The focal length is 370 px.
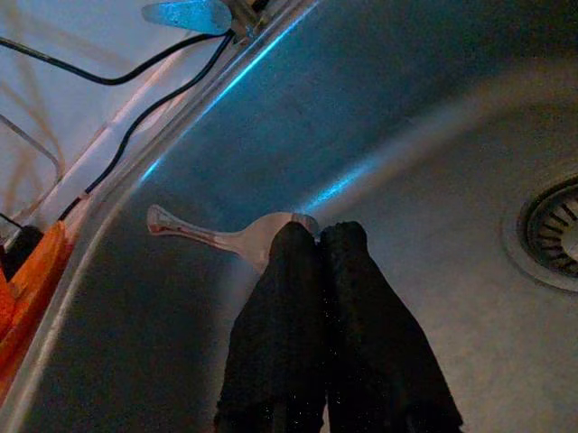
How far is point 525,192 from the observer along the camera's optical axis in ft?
0.907

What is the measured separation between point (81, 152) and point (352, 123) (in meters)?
0.324

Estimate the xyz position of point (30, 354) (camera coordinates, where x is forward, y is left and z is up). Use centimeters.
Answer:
(26.9, 19.2, -10.7)

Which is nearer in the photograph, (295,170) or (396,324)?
(396,324)

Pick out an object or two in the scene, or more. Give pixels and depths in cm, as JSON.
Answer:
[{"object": "drain", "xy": [556, 236], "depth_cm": 25.2}]

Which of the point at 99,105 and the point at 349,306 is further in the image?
the point at 99,105

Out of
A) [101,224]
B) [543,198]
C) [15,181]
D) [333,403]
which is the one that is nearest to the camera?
[333,403]

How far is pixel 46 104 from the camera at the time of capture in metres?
0.389

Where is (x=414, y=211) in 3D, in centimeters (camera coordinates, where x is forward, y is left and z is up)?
(32.9, -11.6, -0.1)

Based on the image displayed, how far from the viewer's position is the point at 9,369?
11.00 inches

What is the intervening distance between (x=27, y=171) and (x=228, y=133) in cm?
27.9

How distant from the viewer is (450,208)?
309mm

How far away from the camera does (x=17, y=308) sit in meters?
0.306

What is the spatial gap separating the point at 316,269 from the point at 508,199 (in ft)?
0.860

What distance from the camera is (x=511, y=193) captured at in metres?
0.283

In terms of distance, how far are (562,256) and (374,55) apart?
0.685ft

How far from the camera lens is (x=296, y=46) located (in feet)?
0.988

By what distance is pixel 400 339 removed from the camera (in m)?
0.061
